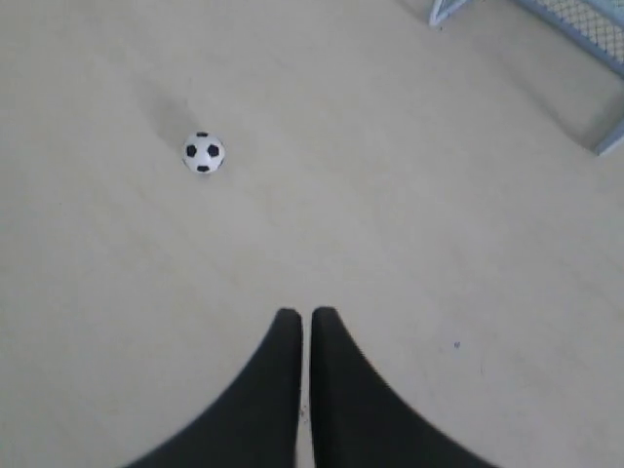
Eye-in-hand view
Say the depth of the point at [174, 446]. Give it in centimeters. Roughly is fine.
6
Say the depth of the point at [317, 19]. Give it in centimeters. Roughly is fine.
48
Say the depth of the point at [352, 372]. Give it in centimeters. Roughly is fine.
9
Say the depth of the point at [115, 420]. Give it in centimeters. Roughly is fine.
36
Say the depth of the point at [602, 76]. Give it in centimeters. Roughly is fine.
45
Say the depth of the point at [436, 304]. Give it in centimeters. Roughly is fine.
38
